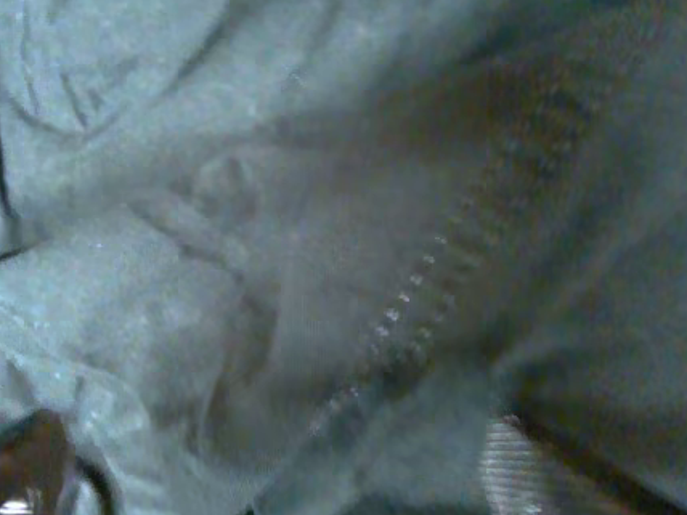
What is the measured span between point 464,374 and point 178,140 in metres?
0.122

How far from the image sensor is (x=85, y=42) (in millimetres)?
179

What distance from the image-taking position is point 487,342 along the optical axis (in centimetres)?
15.5

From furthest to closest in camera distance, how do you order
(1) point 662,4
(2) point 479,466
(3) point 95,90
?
(3) point 95,90 > (2) point 479,466 > (1) point 662,4

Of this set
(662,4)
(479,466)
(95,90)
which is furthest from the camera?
(95,90)

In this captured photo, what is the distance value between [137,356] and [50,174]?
82 millimetres

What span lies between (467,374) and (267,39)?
12.0 centimetres

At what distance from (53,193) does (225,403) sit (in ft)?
0.356

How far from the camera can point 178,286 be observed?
18.2 centimetres

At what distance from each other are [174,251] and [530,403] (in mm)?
124

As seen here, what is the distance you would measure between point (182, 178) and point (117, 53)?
0.168 feet

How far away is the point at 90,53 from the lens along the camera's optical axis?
0.590 ft

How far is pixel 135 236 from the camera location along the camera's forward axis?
18.5cm

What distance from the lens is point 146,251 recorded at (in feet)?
0.603

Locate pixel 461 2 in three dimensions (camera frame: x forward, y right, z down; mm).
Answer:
(146, 32, -70)

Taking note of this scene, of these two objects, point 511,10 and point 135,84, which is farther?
point 135,84

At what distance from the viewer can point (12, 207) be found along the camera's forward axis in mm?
202

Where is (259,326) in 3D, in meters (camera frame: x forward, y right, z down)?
(0.176, -0.029, 0.023)

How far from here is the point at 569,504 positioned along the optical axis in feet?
0.247

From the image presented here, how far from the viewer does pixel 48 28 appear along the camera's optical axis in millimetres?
183

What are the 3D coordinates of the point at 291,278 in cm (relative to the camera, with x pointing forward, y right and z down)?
(17.0, -1.7, 0.7)

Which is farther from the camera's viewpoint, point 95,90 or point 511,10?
point 95,90
